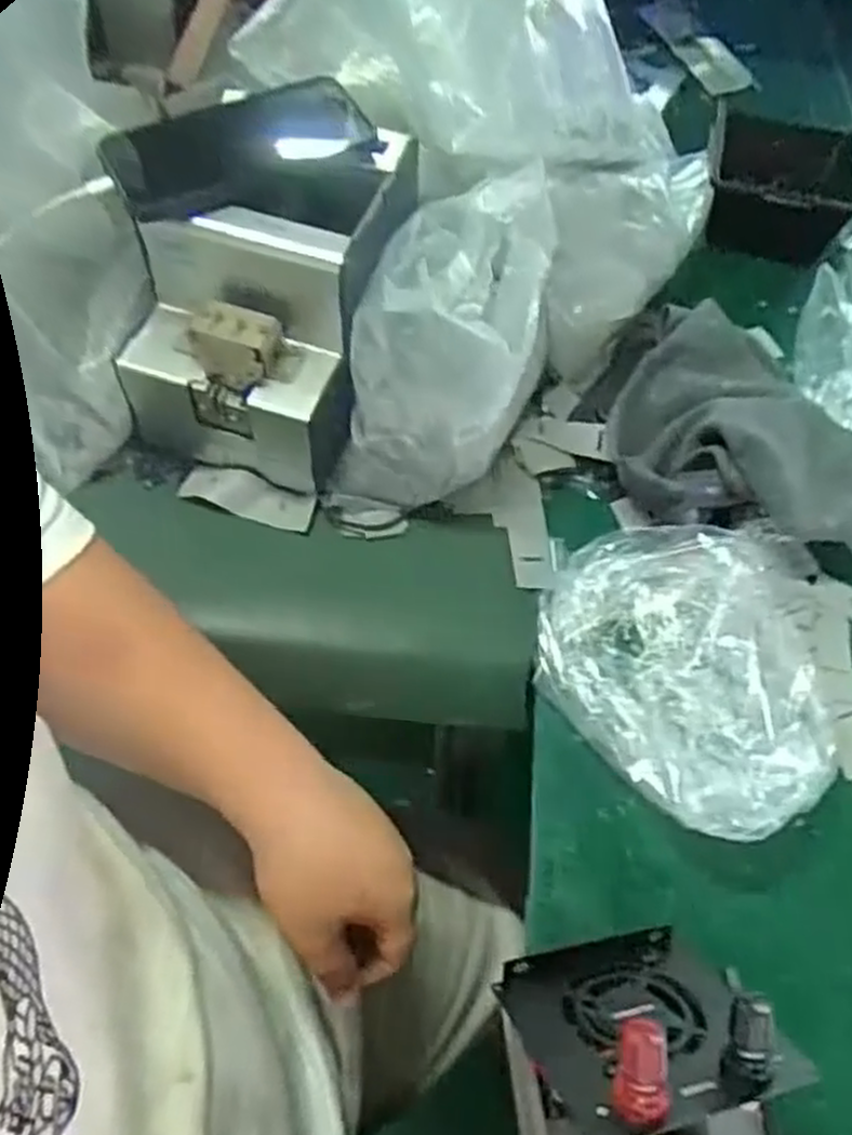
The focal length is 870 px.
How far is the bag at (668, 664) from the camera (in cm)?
49.3
